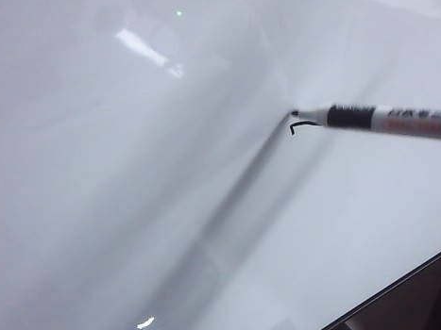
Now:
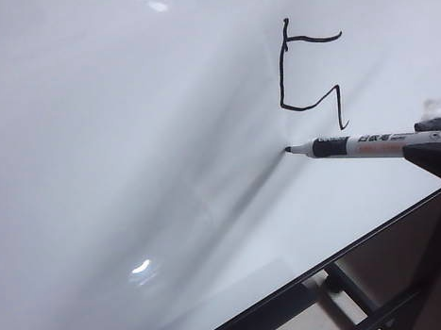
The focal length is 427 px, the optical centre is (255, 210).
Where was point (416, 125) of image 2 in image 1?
moved
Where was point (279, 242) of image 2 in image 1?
[287, 307]
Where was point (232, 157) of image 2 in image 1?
[242, 229]
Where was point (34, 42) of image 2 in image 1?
[67, 138]
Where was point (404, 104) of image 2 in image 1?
[404, 174]
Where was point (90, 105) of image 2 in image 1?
[112, 188]
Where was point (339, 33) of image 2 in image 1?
hidden
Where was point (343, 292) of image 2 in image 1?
out of view
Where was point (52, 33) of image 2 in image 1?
[83, 130]
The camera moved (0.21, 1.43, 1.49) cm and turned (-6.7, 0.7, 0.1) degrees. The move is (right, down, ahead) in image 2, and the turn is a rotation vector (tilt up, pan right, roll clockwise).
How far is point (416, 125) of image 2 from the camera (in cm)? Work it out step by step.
In image 1: it moved, so can't triangulate
Depth ≈ 26.0 cm
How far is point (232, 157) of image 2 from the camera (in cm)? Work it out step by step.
In image 1: (242, 229)
Lens distortion: small
Corrected for the turn = (242, 229) rotated by (6.7, -0.7, -0.1) degrees = (237, 179)
Shift in y = 179 - 157 = 22 px
Pixels from centre = 179 - 210 = -31 px
Depth = (focal length * move down - pixels from centre * move ahead) / shift = (427 * 1.43 - (-31) * 1.49) / 22 = (610.61 - (-46.19)) / 22 = 656.8 / 22 = 29.9 cm
